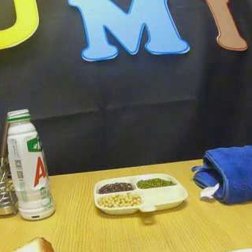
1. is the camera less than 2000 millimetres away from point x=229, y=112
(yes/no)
yes
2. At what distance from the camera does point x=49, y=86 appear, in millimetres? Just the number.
744
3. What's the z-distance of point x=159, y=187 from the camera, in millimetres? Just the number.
498
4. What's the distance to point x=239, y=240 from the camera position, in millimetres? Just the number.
292
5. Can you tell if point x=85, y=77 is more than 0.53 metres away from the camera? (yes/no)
yes
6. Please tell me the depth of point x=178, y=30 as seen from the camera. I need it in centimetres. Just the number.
82.4
